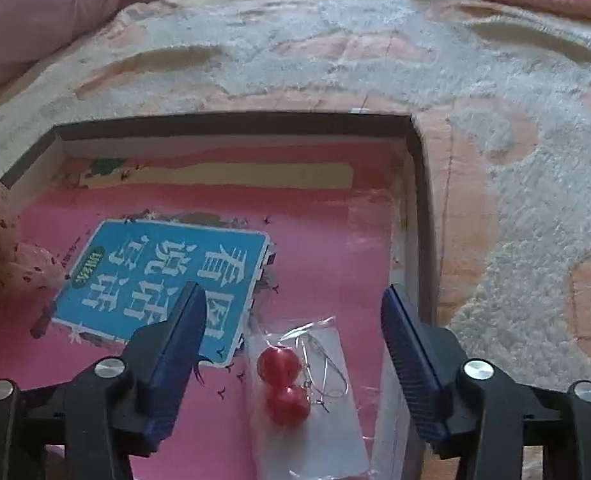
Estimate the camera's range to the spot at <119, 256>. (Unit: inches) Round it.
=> 9 inches
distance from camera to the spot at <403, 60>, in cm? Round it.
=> 36 centimetres
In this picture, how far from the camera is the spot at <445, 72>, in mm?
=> 343 millimetres
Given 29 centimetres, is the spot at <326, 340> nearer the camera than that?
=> yes
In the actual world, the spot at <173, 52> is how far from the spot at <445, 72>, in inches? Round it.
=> 13 inches
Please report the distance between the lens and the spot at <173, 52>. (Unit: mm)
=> 441 millimetres
